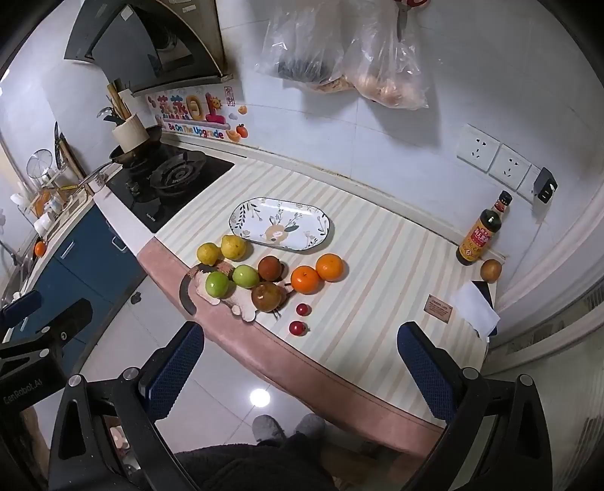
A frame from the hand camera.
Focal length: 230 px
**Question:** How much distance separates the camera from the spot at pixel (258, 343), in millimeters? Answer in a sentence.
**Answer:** The camera is separated from the spot at pixel (258, 343) by 467 millimeters.

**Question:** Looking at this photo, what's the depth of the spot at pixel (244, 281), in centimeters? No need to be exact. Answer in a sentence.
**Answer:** From the viewpoint of this photo, the spot at pixel (244, 281) is 51 centimeters away.

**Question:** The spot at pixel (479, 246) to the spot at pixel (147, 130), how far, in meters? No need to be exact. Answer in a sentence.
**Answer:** A string stretched from the spot at pixel (479, 246) to the spot at pixel (147, 130) would measure 1.47 meters.

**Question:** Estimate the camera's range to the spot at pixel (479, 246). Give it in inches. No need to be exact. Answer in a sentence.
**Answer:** In camera coordinates, the spot at pixel (479, 246) has a depth of 18 inches.

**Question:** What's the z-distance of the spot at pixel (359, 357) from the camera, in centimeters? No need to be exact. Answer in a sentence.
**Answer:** The estimated depth of the spot at pixel (359, 357) from the camera is 44 centimeters.

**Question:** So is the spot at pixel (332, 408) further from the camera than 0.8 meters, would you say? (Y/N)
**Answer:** N

